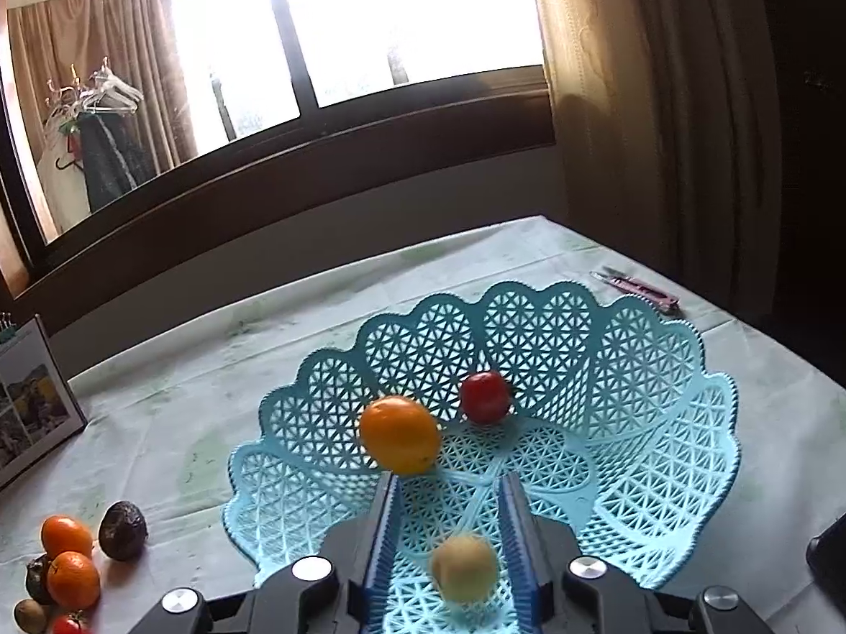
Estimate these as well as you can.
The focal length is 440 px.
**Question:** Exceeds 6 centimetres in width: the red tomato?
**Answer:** no

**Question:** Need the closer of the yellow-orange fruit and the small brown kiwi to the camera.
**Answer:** the small brown kiwi

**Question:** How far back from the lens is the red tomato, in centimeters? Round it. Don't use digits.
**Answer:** twenty-three centimetres

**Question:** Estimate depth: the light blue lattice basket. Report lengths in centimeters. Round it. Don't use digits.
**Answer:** twenty centimetres

